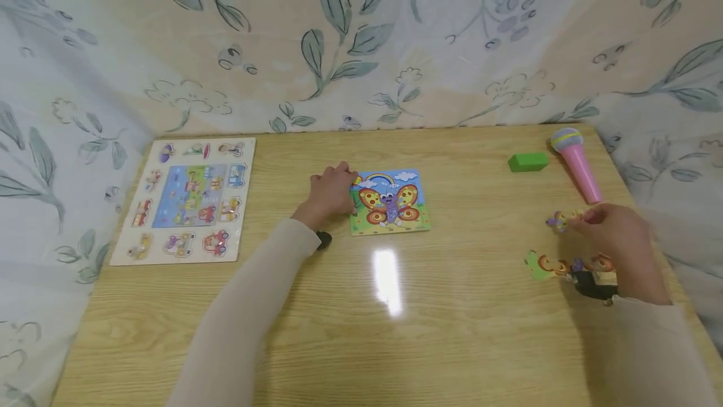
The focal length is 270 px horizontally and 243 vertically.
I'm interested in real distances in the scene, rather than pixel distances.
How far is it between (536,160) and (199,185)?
0.681 meters

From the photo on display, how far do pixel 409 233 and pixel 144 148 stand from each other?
1.995 feet

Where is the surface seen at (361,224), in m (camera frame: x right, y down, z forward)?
(0.003, 0.044, 0.497)

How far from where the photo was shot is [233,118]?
1.808 feet

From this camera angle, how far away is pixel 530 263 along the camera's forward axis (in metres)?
0.466

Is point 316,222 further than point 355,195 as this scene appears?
No

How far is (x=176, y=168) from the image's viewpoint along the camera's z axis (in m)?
0.556

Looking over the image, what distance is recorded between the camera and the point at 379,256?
47.0cm

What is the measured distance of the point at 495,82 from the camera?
0.482 meters

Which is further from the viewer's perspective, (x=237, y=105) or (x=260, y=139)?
(x=260, y=139)

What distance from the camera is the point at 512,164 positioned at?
0.546 meters

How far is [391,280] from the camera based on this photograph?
0.454 m

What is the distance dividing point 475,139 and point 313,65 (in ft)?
1.261

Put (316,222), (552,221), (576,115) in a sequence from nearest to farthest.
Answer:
(316,222) < (552,221) < (576,115)

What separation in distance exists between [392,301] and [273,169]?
364mm

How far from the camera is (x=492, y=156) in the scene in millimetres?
572

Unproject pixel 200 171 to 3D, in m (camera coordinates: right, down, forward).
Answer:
(-0.332, -0.074, 0.552)

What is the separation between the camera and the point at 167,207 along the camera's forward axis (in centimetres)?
51.5

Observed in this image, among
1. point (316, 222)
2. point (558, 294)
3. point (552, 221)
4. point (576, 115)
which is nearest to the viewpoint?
point (316, 222)

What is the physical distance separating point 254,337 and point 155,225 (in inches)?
14.12

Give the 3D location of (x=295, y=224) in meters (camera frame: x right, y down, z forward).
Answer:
(-0.089, 0.031, 0.363)

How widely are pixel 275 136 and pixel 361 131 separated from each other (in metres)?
0.196

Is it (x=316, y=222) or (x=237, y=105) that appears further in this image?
(x=237, y=105)
